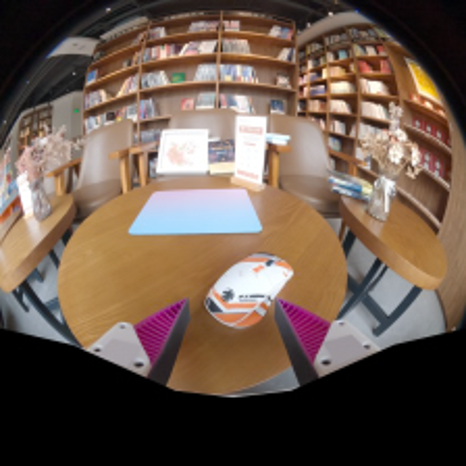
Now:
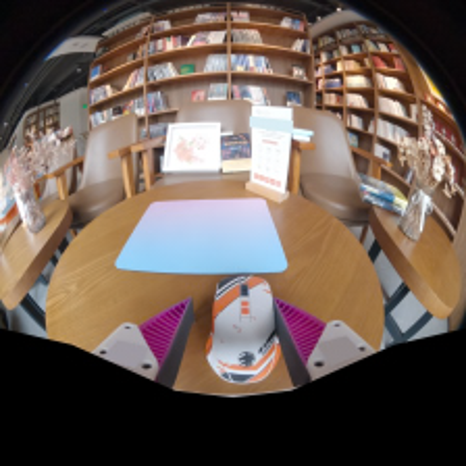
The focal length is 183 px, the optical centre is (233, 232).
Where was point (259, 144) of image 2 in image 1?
[241, 146]
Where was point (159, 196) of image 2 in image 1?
[158, 188]
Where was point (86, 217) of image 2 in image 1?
[87, 211]
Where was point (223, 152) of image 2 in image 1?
[210, 156]
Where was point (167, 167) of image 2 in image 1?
[160, 169]
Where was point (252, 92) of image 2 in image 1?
[238, 101]
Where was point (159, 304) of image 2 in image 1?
[167, 253]
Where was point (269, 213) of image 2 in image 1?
[248, 198]
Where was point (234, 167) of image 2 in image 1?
[219, 169]
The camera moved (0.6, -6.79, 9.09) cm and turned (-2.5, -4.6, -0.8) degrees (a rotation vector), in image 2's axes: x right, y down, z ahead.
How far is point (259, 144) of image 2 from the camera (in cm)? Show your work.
Match in image 1: (241, 146)
Lens distortion: too large to triangulate
Depth by eye ≈ 38.3 cm
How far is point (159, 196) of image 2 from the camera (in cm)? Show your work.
Match in image 1: (158, 188)
Lens distortion: too large to triangulate
Depth by eye ≈ 42.4 cm
